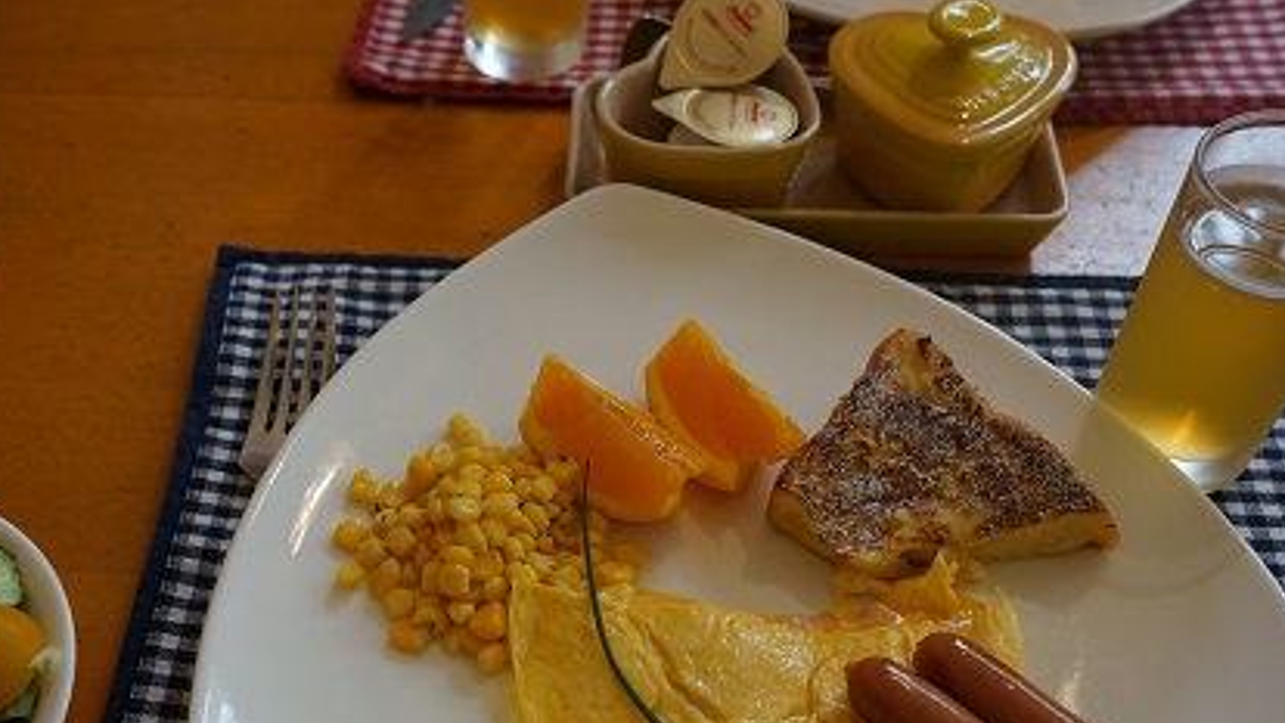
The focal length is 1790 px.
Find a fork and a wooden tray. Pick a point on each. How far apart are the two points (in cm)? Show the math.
Fork: pixel (265, 439), depth ≈ 50.5 cm
Wooden tray: pixel (855, 212), depth ≈ 53.7 cm
Gap in the image plane ≈ 18.7 cm
Depth gap = 53.7 − 50.5 = 3.2 cm
Total distance = √(gap in the image plane² + depth gap²) = √(18.7² + 3.2²) = 19.0 cm
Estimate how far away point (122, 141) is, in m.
0.61
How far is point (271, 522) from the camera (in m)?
0.46
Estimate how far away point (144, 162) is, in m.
0.60
